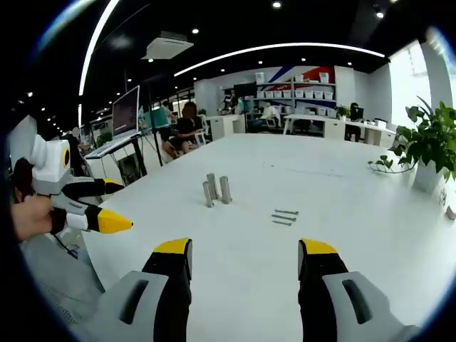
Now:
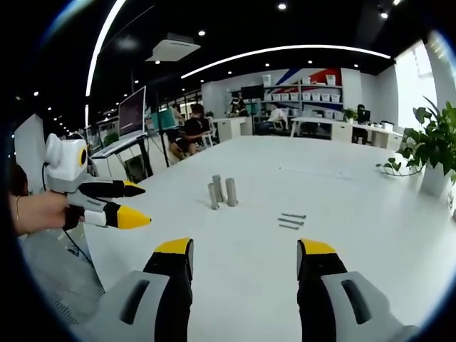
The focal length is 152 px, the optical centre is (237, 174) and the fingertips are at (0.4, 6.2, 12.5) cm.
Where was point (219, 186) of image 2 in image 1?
[213, 184]
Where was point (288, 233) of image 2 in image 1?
[282, 230]
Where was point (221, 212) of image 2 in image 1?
[216, 210]
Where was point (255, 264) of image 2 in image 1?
[251, 260]
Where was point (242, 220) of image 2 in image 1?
[237, 218]
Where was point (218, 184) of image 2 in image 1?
[212, 182]
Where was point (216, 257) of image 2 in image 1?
[213, 254]
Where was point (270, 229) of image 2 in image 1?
[264, 226]
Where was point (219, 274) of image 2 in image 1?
[217, 271]
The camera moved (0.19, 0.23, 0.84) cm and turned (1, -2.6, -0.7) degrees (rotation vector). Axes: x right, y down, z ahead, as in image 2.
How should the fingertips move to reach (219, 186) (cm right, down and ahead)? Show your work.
Match in image 1: (213, 184)
Lens distortion: small
Without the rotation = (213, 184) rotated by (-1, 2.6, 0.7) degrees = (220, 186)
Parallax in x = 220 - 219 = 1 px, too small to triangulate
Depth by eye: about 35.9 cm
Right of the camera = (x - centre x) * depth / focal length = (219 - 237) * 35.9 / 152 = -4.3 cm
Down from the camera = (y - centre y) * depth / focal length = (186 - 174) * 35.9 / 152 = 2.8 cm
From the fingertips = (right, down, depth) - fingertips = (-4.3, 2.8, 35.9) - (0.4, 6.2, 12.5) = (-4.7, -3.4, 23.4) cm
Between the fingers? no
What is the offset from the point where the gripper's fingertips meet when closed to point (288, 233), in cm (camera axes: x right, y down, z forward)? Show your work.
Match in image 1: (282, 230)
Lens distortion: small
Without the rotation = (282, 230) rotated by (-1, 2.6, 0.7) degrees = (289, 234)
Parallax in x = 289 - 288 = 1 px, too small to triangulate
Depth by eye: about 25.0 cm
Right of the camera: about 9.3 cm
Down from the camera: about 10.6 cm
From the fingertips = (right, down, depth) - fingertips = (9.3, 10.6, 25.0) - (0.4, 6.2, 12.5) = (8.9, 4.4, 12.5) cm
Between the fingers? no
